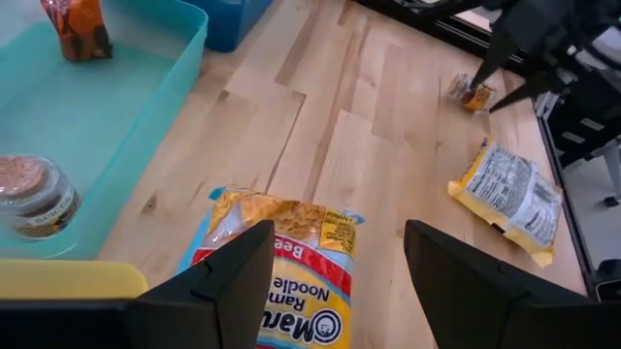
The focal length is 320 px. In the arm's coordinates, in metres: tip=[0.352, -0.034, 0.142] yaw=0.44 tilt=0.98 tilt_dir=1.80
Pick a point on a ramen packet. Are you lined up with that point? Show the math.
Ramen packet: at (286, 267)
Spot straight below the gripper: (278, 302)
Gap right in the image ≈ 0.003 m
Gap up in the image ≈ 0.023 m
Image right, in the arm's axes = (cos(yaw), sin(yaw)) = (cos(0.44), sin(0.44)) = (0.905, 0.426)
Image up, in the arm's axes = (-sin(yaw), cos(yaw)) = (-0.426, 0.905)
Move = gap right × image right + gap up × image up = 0.003 × (0.905, 0.426) + 0.023 × (-0.426, 0.905) = (-0.007, 0.022) m
New position = tip + move = (0.352, -0.034) + (-0.007, 0.022) = (0.345, -0.012) m
Length of the move = √((-0.007)² + 0.022²) = 0.023 m
Lined up (within 0.02 m)? 0.023 ≥ 0.02, so no
